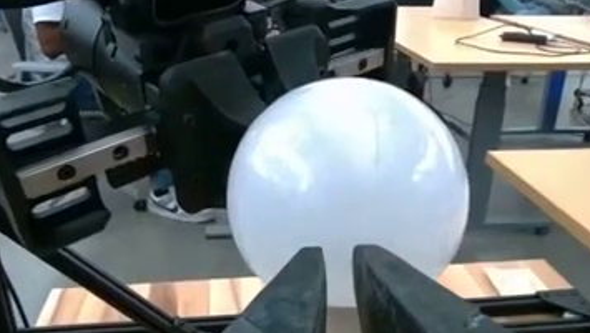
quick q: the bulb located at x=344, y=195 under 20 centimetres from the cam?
yes

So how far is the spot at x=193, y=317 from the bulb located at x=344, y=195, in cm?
59.8

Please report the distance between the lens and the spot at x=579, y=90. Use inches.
139.0

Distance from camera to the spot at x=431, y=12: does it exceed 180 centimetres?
yes

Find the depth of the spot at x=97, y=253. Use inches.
80.8

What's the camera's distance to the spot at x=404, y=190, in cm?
13.0

